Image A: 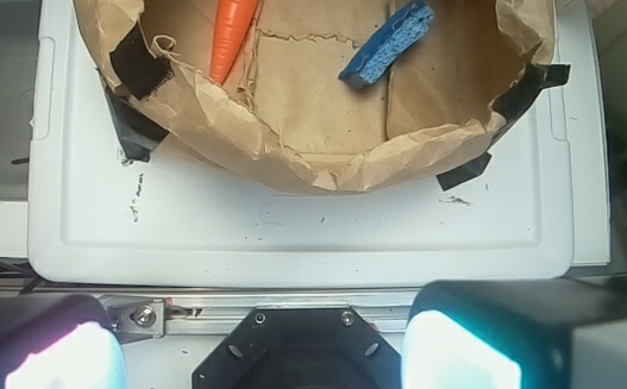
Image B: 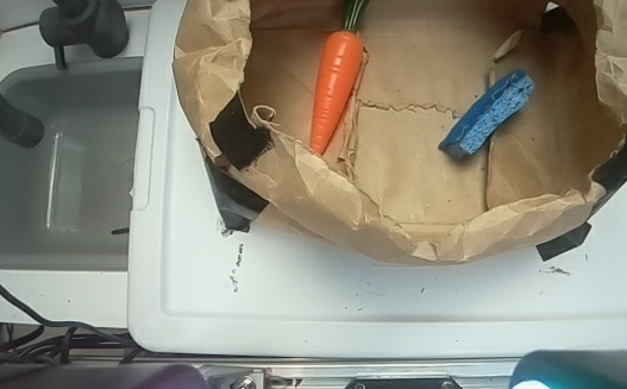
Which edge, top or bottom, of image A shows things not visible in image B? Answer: Bottom
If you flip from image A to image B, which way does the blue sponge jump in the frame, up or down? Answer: Down
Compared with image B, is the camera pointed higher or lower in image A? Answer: Lower
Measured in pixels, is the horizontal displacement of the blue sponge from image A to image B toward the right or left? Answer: Right
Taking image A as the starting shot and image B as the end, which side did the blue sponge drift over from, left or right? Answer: Left
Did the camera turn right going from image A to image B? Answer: No
